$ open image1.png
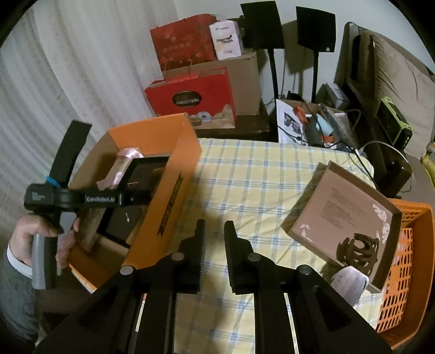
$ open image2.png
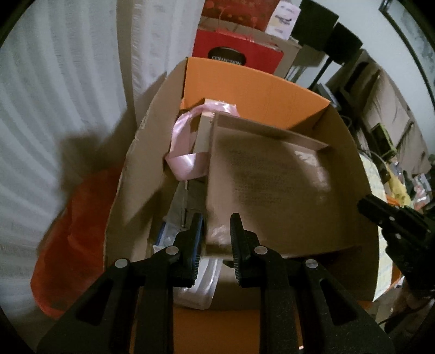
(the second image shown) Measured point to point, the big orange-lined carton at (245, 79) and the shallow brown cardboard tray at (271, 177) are 0.14 metres apart.
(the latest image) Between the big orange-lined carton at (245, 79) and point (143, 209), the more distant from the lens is the big orange-lined carton at (245, 79).
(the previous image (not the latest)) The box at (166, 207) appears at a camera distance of 0.21 metres.
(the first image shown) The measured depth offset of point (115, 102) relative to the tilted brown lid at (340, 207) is 0.21 metres.
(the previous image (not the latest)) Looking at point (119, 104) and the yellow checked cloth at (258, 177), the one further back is point (119, 104).
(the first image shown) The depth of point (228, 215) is 0.25 metres.
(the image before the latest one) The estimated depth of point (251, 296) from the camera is 0.17 metres.
